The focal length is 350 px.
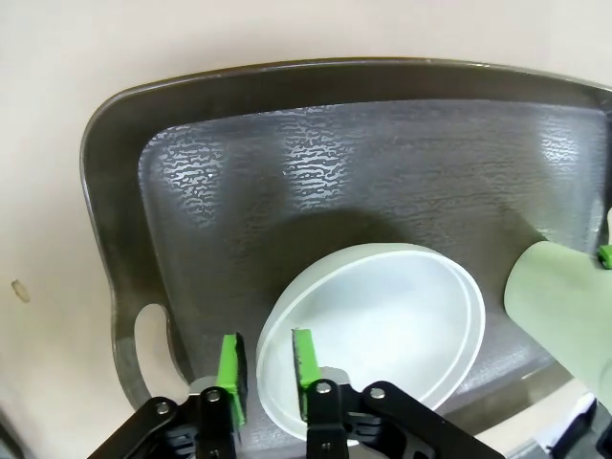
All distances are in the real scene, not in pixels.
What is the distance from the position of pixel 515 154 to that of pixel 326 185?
127 mm

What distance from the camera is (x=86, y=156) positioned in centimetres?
12.3

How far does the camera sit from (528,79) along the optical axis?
5.93 inches

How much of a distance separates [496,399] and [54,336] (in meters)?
0.36

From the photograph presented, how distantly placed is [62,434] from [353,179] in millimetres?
292

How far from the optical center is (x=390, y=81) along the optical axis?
14.6 cm

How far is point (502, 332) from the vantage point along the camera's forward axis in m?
0.23

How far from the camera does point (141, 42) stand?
0.13 metres

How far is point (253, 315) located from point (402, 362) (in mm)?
88

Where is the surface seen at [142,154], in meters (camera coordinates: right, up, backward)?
(-0.074, 0.039, -0.149)

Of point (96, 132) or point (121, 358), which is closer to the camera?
point (96, 132)

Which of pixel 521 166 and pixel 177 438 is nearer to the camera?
pixel 177 438

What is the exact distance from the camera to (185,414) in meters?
0.09

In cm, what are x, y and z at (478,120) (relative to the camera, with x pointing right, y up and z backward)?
(10.4, 6.7, -17.5)

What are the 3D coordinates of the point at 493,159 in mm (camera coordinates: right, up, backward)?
(118, 47, -184)

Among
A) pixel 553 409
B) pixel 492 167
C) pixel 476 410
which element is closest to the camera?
pixel 492 167

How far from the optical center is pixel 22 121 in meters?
0.13

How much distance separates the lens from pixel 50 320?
170mm

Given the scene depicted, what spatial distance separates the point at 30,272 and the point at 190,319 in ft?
0.34

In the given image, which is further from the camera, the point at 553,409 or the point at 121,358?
the point at 553,409

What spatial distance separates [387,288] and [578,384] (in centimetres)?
41.2

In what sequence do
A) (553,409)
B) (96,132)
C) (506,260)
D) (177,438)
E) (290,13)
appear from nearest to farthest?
(177,438) → (96,132) → (290,13) → (506,260) → (553,409)

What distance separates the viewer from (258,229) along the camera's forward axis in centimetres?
17.2
